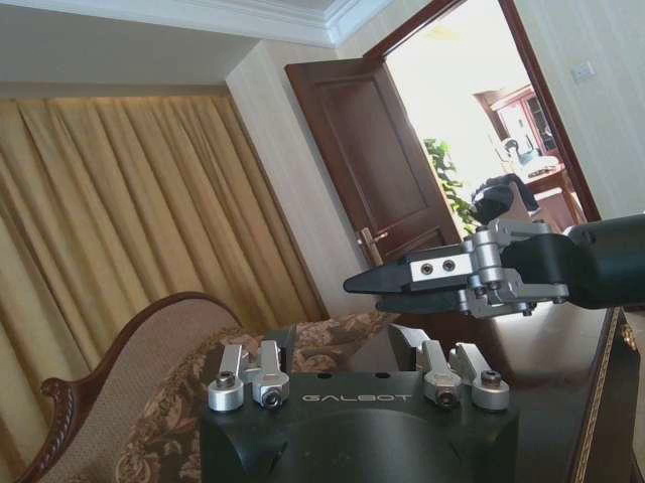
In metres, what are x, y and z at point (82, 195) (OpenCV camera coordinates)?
(-1.324, -0.277, 2.164)

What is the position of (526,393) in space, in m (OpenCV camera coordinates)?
(0.245, 0.179, 0.477)

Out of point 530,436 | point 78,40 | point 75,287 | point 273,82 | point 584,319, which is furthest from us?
point 273,82

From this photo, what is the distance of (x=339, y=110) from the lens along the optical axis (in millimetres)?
2323

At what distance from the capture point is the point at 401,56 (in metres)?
2.735

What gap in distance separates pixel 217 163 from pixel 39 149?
3.496 feet

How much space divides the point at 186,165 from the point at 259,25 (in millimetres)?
991

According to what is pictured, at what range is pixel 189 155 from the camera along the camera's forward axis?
2674 millimetres

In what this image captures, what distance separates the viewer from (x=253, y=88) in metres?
2.432

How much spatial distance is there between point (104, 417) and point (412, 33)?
8.457 feet

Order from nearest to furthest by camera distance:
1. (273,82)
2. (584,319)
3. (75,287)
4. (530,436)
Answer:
(530,436), (584,319), (75,287), (273,82)

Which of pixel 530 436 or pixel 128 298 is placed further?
pixel 128 298

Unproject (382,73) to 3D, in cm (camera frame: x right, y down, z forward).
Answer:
(38.5, -112.9, 259.1)

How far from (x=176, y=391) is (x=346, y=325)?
0.659 m

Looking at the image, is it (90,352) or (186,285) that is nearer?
(90,352)

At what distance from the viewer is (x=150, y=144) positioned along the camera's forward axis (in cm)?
252.5

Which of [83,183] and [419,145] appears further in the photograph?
[419,145]

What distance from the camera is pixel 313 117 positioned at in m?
2.203

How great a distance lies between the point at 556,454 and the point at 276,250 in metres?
2.650

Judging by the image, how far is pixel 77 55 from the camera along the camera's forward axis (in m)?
1.812

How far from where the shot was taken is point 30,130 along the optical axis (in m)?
2.080

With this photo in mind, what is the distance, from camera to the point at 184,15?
75.61 inches

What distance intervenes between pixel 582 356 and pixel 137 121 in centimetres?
268.0
